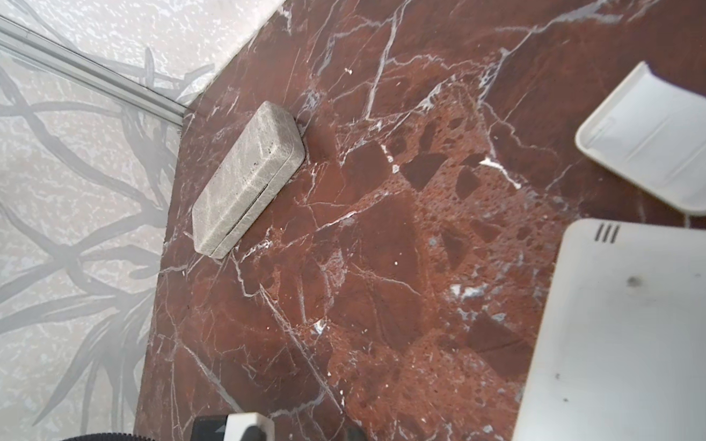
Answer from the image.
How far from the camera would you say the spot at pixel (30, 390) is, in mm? Estimated at 441 millimetres.
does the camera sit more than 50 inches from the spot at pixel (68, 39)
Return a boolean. false
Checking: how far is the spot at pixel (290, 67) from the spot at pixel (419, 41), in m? Best guess: 0.170 metres.
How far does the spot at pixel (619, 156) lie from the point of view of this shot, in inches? Maybe 6.7 inches.
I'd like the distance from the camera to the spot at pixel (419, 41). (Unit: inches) Roughly 10.8 inches.
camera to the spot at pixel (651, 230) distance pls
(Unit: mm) It's roughly 151 millimetres from the lens.
